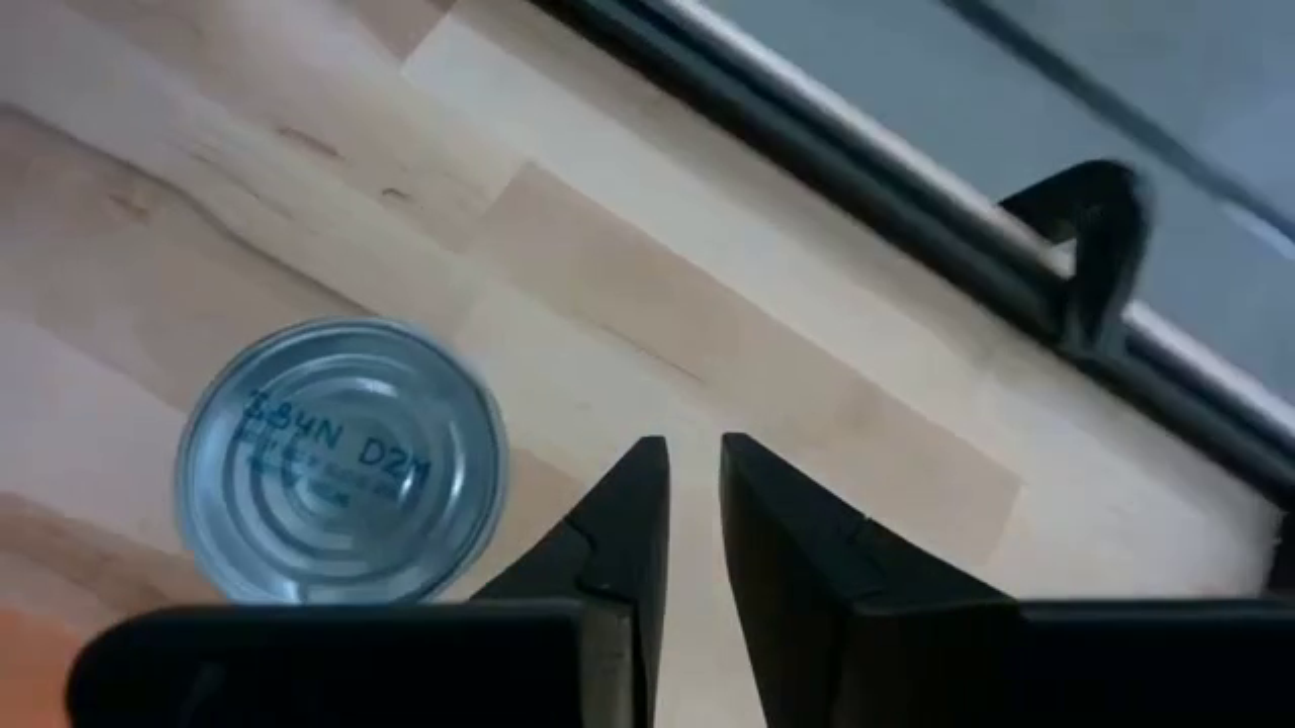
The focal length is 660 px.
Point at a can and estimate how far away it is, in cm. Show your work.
Location: (344, 464)
Opposite edges: (175, 461), (506, 461)
Apparent span = 506 - 175 = 331 px
Physical span ≈ 8.3 cm
Distance = focal length * physical span / apparent span = 660 * 8.3 / 331 = 16.5 cm
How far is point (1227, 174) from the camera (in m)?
1.43
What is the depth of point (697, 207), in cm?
24.3
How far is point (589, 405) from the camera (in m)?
0.22
